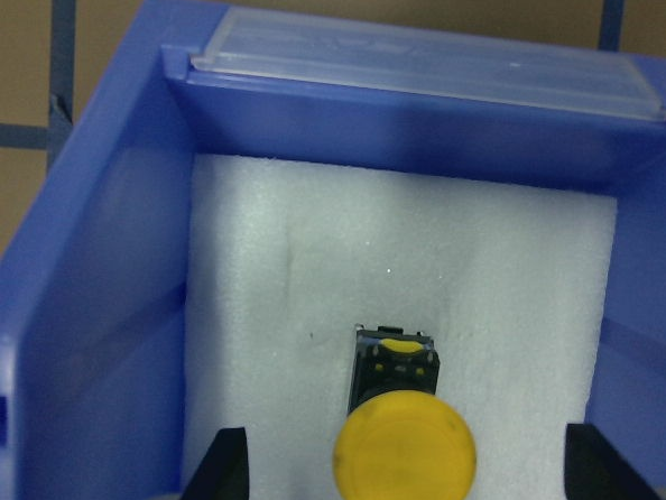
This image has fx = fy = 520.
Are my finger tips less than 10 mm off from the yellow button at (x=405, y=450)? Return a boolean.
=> false
